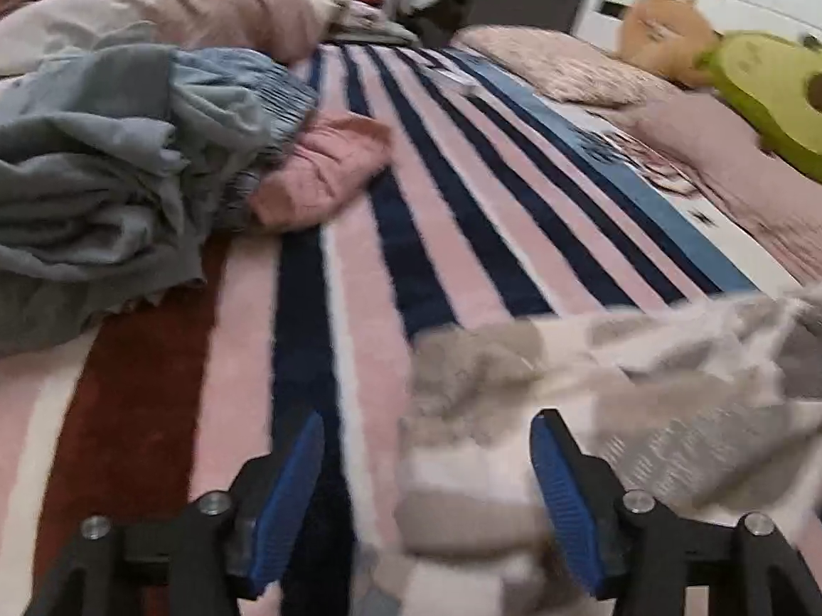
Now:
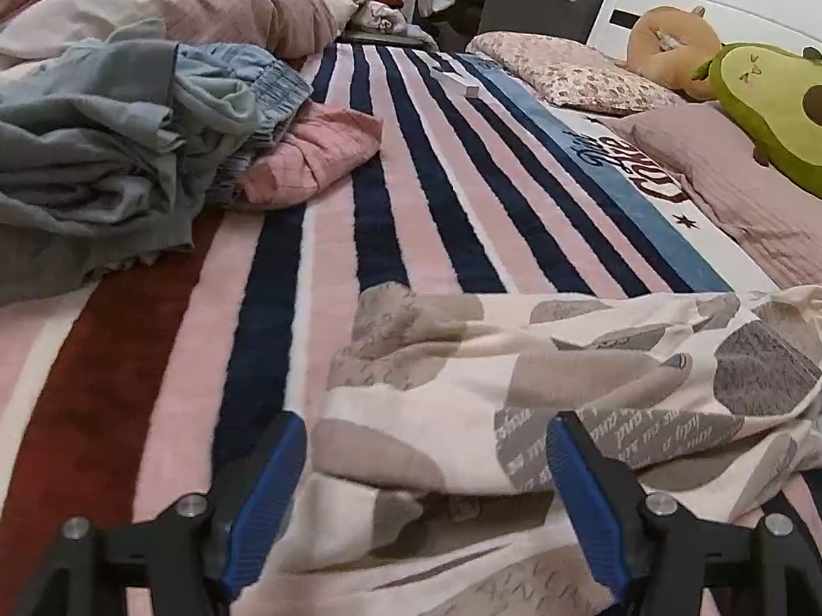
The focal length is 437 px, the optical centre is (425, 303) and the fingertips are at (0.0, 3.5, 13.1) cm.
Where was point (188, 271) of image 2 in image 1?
[203, 308]
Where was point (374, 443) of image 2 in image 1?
[476, 508]
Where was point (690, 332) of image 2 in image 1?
[738, 343]
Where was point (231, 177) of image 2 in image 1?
[239, 197]
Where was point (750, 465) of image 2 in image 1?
[806, 472]
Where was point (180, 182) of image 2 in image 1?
[185, 208]
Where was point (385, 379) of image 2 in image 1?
[470, 439]
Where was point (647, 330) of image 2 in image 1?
[699, 345]
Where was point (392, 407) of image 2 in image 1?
[484, 468]
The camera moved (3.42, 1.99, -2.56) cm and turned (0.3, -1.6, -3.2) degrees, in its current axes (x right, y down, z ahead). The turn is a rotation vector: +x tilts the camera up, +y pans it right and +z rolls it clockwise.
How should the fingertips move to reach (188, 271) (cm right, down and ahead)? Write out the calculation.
In image 1: (203, 308)
Lens distortion: too large to triangulate
Depth by eye ≈ 25.4 cm
Right of the camera ≈ -15.4 cm
Down from the camera ≈ -2.1 cm
Offset = (right, down, depth) - fingertips = (-15.4, -2.1, 25.4) - (0.0, 3.5, 13.1) = (-15.4, -5.6, 12.3) cm
If I closed now, would that point be between the fingertips? no
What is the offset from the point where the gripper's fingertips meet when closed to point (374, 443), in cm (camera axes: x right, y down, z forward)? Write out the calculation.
In image 1: (476, 508)
Lens distortion: large, but it mostly cancels out here
With the camera's turn undone = (476, 508) rotated by (-0.3, 1.6, 3.2) degrees = (477, 514)
Shift in x = 477 - 374 = 103 px
Pixels from centre = 477 - 425 = 52 px
Depth = (focal length * move right - pixels from centre * move ahead) / shift = (437 * 3.42 - 52 * (-2.56)) / 103 = (1494.54 - (-133.12)) / 103 = 1627.66 / 103 = 15.8 cm
Right of the camera ≈ -1.9 cm
Down from the camera ≈ 5.2 cm
Offset = (right, down, depth) - fingertips = (-1.9, 5.2, 15.8) - (0.0, 3.5, 13.1) = (-1.9, 1.7, 2.7) cm
If I closed now, would that point be between the fingertips? no
